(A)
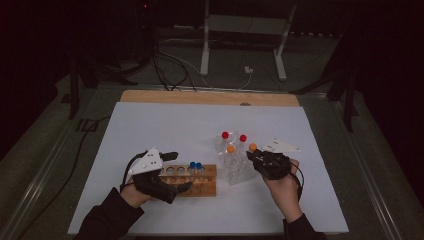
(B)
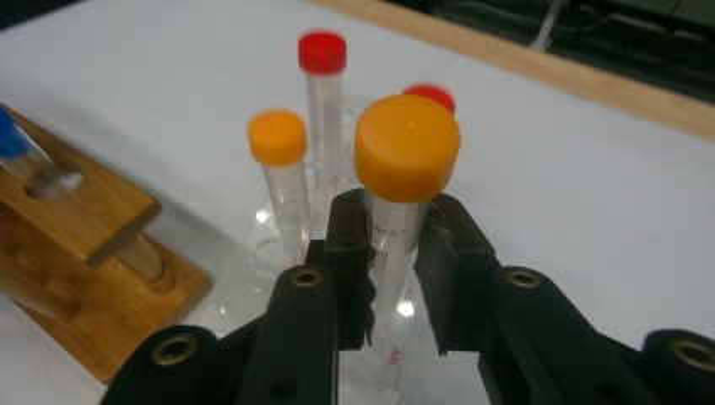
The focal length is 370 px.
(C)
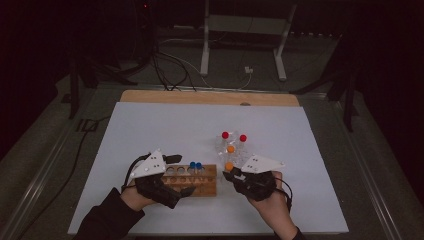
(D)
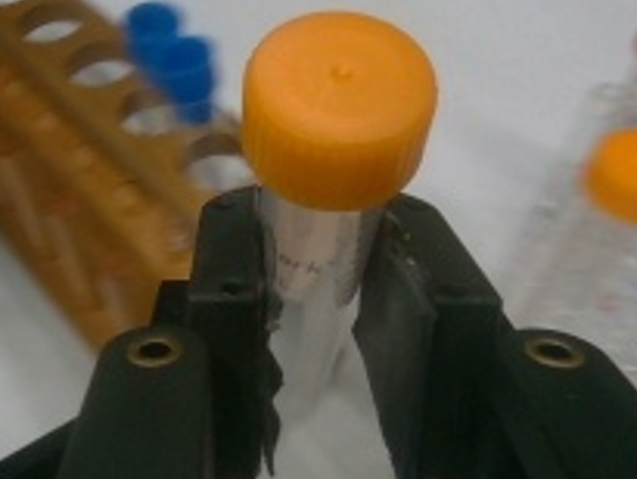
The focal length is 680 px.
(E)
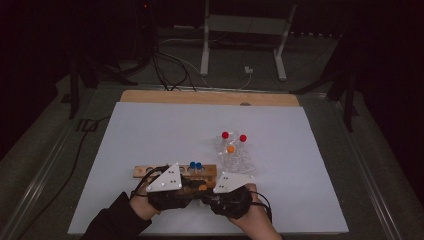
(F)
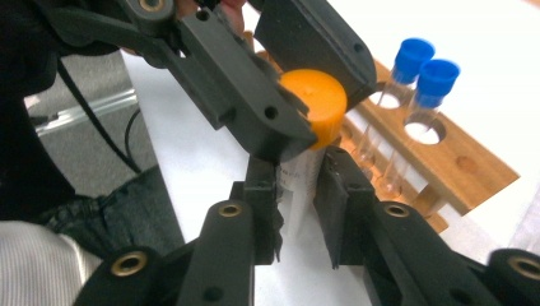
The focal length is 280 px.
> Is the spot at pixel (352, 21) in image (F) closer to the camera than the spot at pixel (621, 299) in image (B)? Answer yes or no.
No.
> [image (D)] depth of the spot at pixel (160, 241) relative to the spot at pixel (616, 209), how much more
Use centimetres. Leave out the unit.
10.3
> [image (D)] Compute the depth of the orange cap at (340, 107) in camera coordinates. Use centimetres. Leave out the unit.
5.6
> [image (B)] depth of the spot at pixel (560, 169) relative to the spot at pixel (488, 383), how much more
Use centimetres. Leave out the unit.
21.6
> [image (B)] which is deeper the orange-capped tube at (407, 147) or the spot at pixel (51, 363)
spot at pixel (51, 363)
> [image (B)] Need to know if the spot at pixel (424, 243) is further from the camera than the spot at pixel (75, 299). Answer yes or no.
No.
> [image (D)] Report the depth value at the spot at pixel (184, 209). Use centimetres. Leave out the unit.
18.5
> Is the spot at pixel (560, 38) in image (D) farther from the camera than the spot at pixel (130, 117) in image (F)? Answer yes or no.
No.
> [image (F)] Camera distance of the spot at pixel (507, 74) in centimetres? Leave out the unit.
29.4
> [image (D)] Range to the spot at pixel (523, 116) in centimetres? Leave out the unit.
34.1
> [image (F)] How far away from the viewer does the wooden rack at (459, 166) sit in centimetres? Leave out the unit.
13.8
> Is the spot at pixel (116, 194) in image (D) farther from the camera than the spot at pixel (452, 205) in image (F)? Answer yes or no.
Yes.
